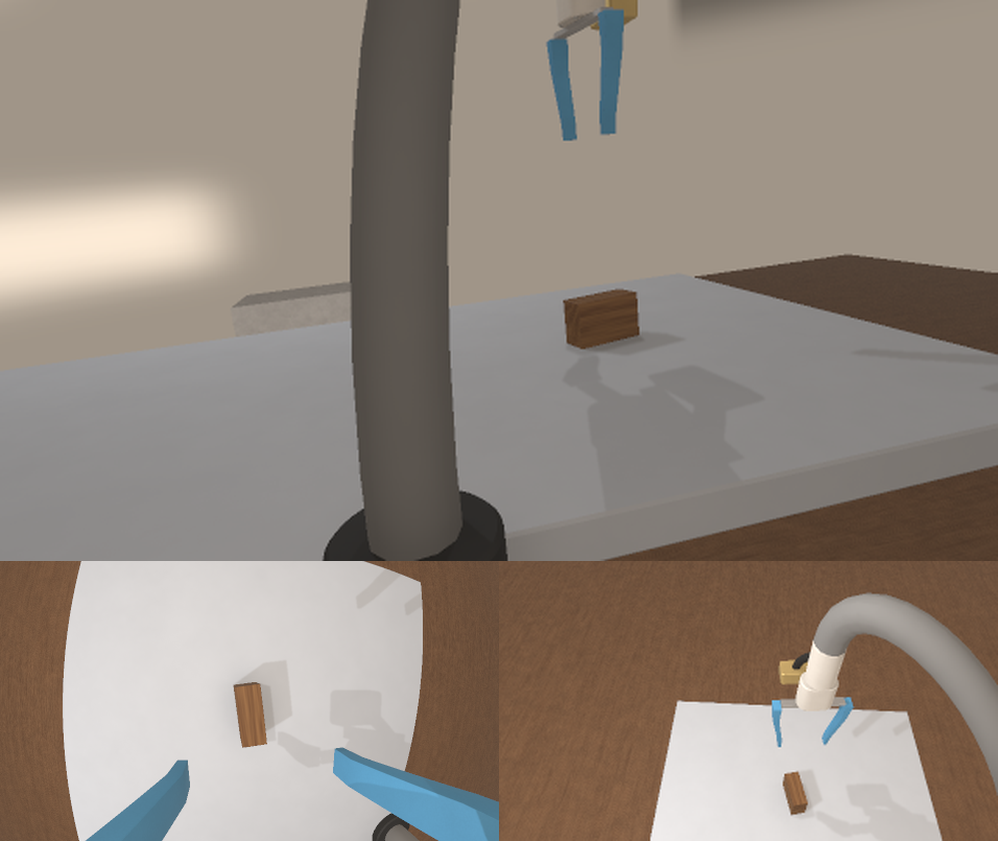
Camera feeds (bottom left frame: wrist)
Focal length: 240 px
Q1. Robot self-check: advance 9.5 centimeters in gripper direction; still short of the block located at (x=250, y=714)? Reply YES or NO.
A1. YES.

